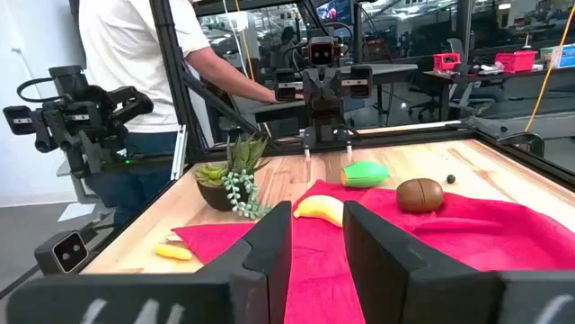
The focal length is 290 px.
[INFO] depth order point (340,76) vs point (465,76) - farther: point (465,76)
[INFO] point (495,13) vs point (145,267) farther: point (495,13)
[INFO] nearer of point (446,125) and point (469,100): point (446,125)
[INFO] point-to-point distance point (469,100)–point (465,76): 3.5 feet
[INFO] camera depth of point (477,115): 10.4 feet
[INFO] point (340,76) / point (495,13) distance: 12.5 feet
